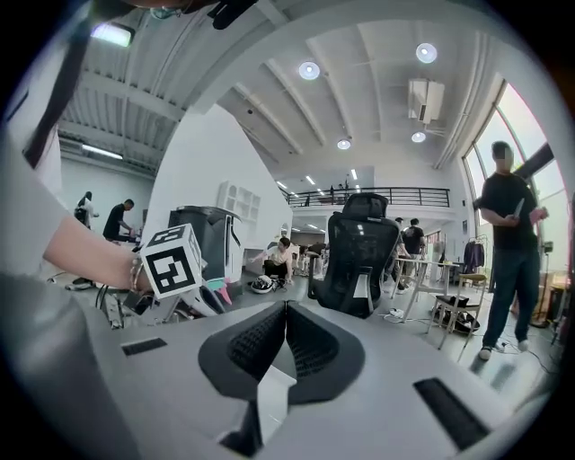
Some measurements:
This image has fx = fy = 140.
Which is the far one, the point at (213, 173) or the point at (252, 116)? Of the two, the point at (213, 173) and the point at (252, 116), the farther is the point at (252, 116).
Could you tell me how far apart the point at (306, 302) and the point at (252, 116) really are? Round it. Measured in 3D, the distance from the point at (306, 302) to the point at (252, 116) is 21 feet.
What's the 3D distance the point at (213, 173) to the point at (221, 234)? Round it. The 3D distance between the point at (213, 173) and the point at (221, 234) comes to 5 feet.
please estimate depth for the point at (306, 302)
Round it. The point at (306, 302) appears at a camera distance of 6 feet.
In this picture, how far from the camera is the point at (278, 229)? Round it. Measured from the camera, the point at (278, 229) is 14 feet away.
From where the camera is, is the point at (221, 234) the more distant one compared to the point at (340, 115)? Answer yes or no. No
